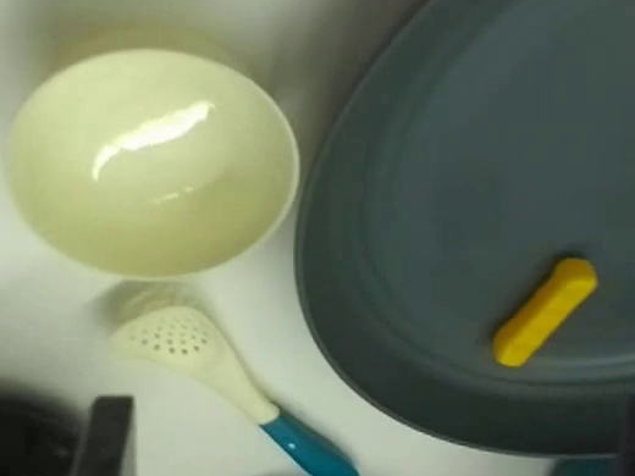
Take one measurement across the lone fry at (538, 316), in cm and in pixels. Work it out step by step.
True size ≈ 5.2 cm
Opposite edges: (498, 363), (588, 261)
Size in the image = √((588 - 498)² + (363 - 261)²) = 136 px
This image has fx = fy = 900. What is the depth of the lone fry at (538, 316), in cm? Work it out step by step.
Depth = focal length × true size / size in the image = 900 × 5.2 / 136 = 34.4 cm
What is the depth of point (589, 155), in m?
0.292
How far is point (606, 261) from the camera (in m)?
0.328
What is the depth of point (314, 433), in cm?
40.5
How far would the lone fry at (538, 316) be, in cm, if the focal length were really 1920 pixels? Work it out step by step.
Depth = focal length × true size / size in the image = 1920 × 5.2 / 136 = 73.4 cm
